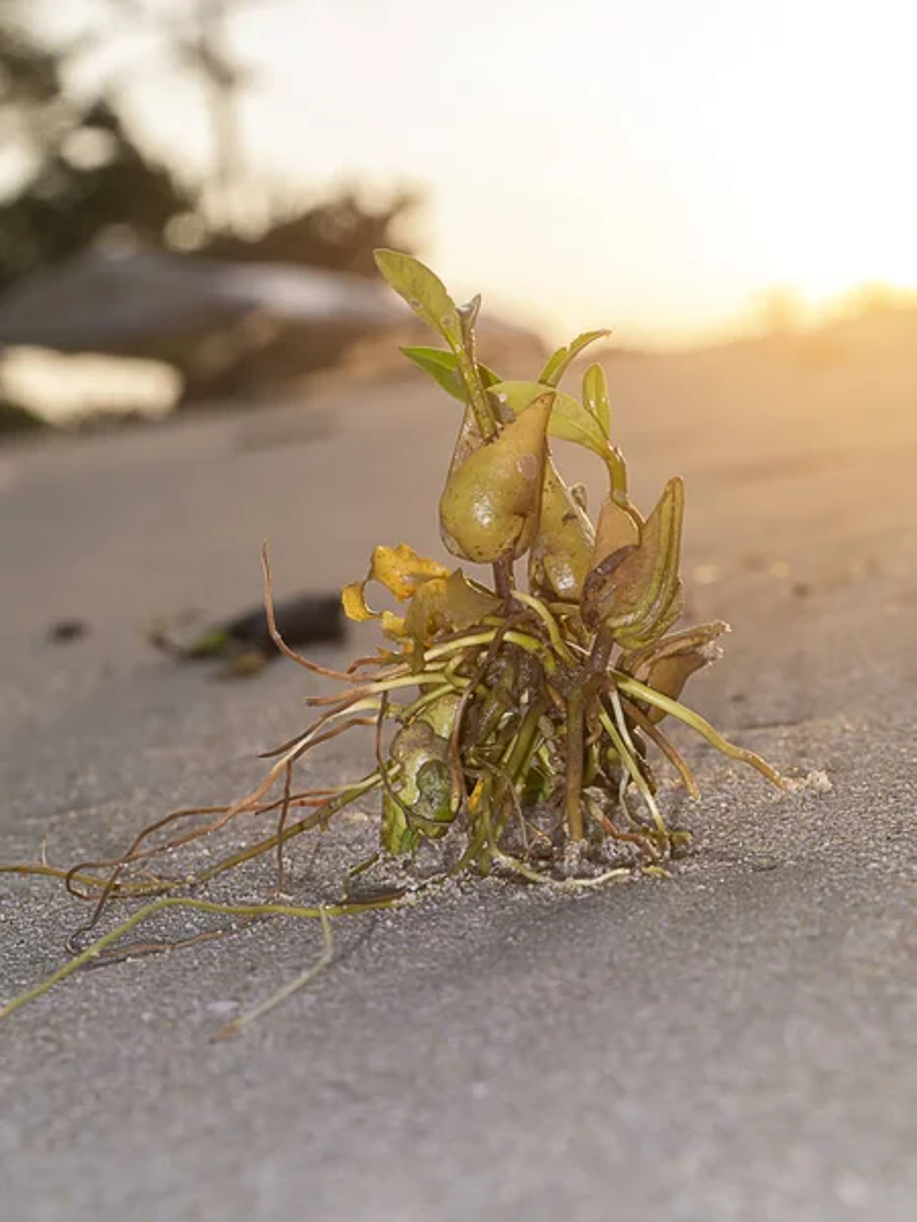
Looking at the seed pod seen at [496, 489], how wide is it?
(A) 9.1 centimetres
(B) 18.1 centimetres
(C) 4.5 centimetres
(D) 2.3 centimetres
Answer: D
Need depth of the green leaf seen at [559, 416] from the camera.
(A) 35.6 centimetres
(B) 141.1 centimetres
(C) 56.4 centimetres
(D) 89.2 centimetres
Answer: C
how long the seed pod seen at [496, 489] in real life
(A) 4.3 centimetres
(B) 2.2 centimetres
(C) 1.1 centimetres
Answer: A
